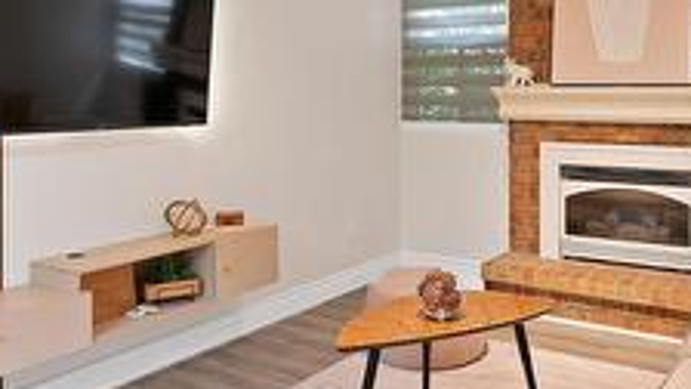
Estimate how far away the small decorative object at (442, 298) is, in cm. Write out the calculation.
Edges: (439, 270), (439, 321)
Actual size ~ 18.4 cm
Size in the image = 321 - 270 = 51 px
Focal length ~ 700 px
Distance from the camera = focal length * actual size / size in the image = 700 * 18.4 / 51 = 252.5 cm
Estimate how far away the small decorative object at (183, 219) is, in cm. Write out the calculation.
Edges: (163, 217), (208, 217)
Actual size ~ 22.3 cm
Size in the image = 208 - 163 = 45 px
Distance from the camera = focal length * actual size / size in the image = 700 * 22.3 / 45 = 346.9 cm
